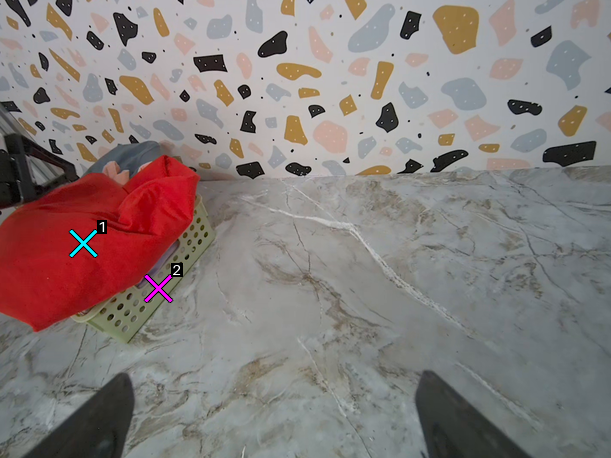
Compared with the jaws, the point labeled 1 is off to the left.
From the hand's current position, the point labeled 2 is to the left.
